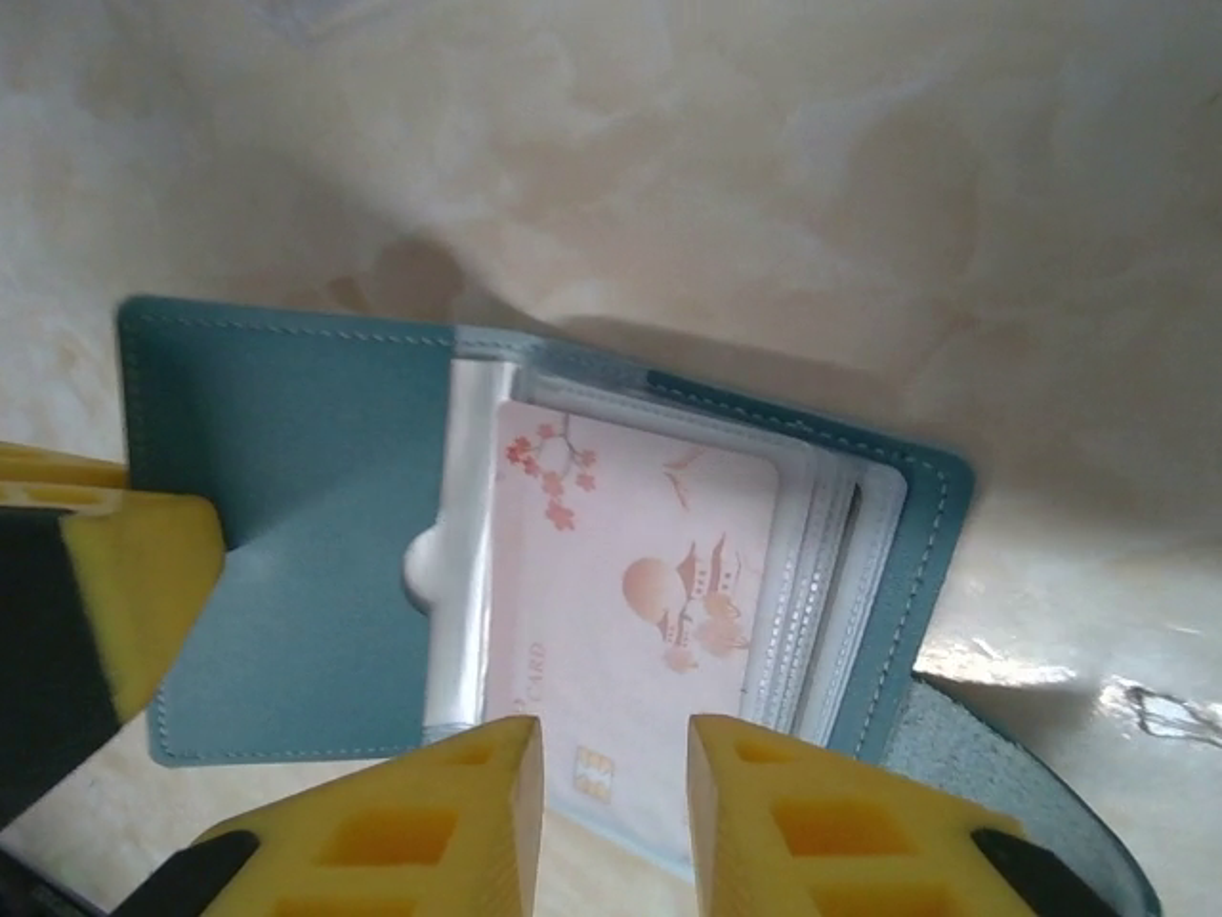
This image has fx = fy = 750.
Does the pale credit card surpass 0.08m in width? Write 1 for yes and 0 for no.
0

